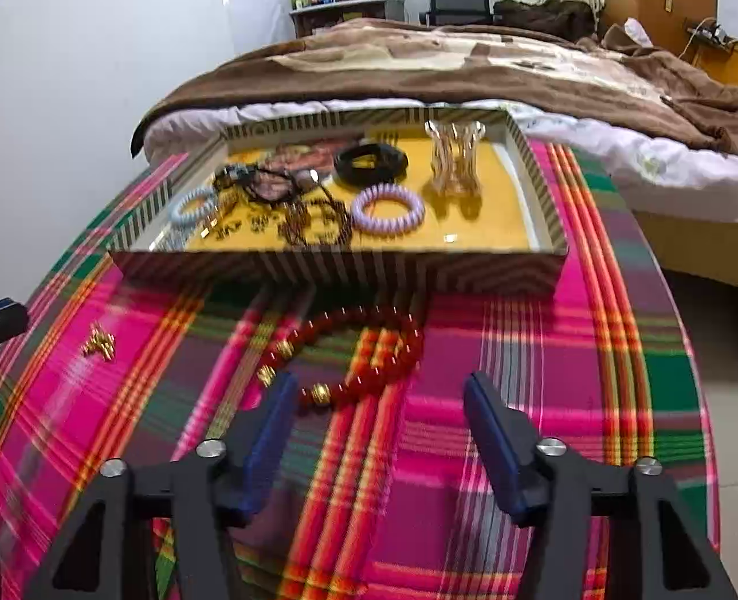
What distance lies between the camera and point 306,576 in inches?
4.27

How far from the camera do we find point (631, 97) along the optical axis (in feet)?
2.024

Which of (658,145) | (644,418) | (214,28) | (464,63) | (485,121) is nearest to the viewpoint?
(644,418)

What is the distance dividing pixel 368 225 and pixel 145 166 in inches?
62.09

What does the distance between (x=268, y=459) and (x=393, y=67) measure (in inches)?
36.65

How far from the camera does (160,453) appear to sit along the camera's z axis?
0.149 meters

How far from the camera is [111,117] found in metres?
1.033

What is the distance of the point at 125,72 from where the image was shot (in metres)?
1.001

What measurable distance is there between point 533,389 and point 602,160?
1.634 ft

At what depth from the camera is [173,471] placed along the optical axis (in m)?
0.064

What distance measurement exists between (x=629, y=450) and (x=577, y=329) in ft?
0.242

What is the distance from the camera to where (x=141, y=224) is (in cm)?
26.0

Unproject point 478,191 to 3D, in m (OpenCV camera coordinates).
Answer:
(0.078, -0.077, 0.236)

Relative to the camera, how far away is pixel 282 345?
18.0cm

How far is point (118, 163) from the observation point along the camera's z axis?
3.757ft

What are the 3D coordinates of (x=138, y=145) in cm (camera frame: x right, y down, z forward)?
(-66.2, -43.2, 77.7)

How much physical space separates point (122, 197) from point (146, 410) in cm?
34.5

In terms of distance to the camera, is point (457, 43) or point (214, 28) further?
point (214, 28)

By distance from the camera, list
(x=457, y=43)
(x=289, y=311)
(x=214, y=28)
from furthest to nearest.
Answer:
1. (x=214, y=28)
2. (x=457, y=43)
3. (x=289, y=311)

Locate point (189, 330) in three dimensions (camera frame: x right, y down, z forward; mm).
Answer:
(-114, 20, 204)

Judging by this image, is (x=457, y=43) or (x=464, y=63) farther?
(x=457, y=43)

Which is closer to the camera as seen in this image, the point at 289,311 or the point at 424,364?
the point at 424,364

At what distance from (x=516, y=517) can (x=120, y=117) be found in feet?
5.594
